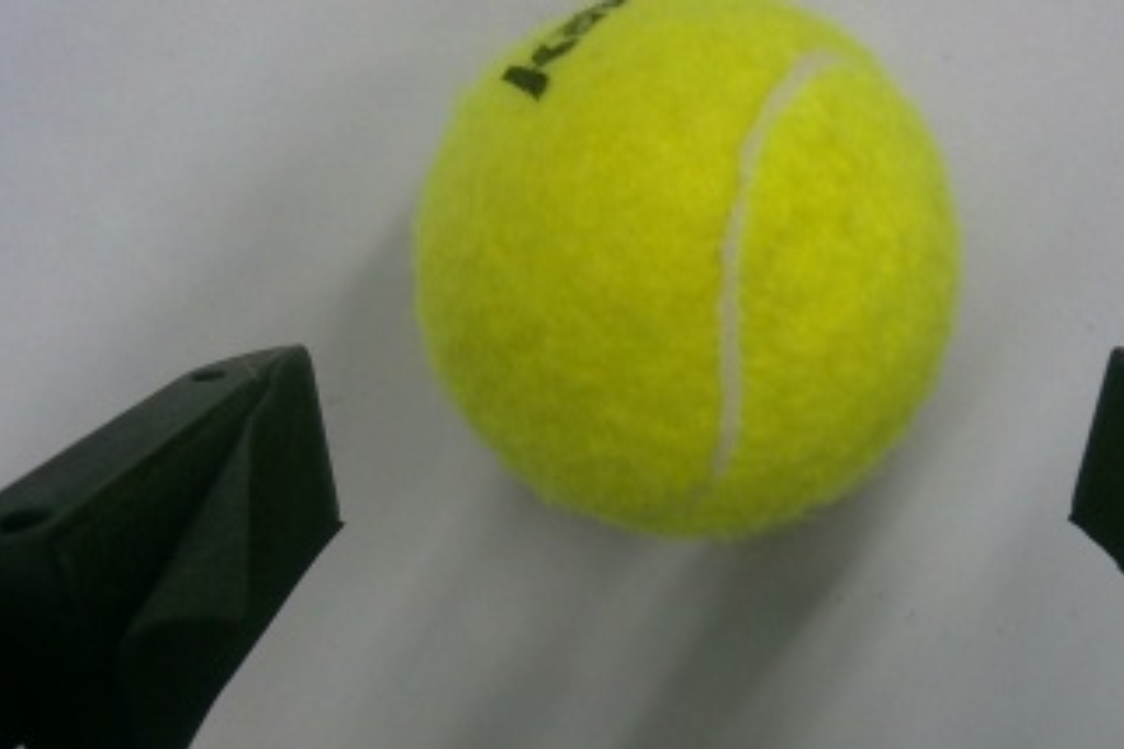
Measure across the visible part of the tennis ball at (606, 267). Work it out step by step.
Actual size ≈ 5.8 cm
Opposite edges: (418, 267), (954, 267)
Size in the image = 954 - 418 = 536 px
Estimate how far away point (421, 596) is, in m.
0.13
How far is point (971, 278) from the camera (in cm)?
13.7
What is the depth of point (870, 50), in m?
0.14
